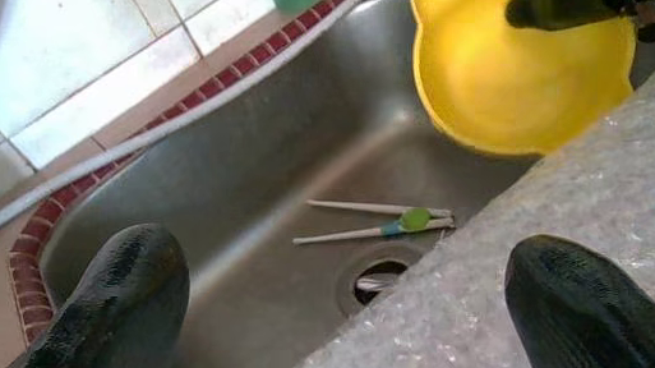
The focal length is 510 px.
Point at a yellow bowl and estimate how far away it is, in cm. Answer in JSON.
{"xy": [506, 88], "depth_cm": 29.7}
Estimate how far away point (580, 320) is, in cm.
7.7
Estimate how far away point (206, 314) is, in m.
0.48
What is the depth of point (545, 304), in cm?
8.7
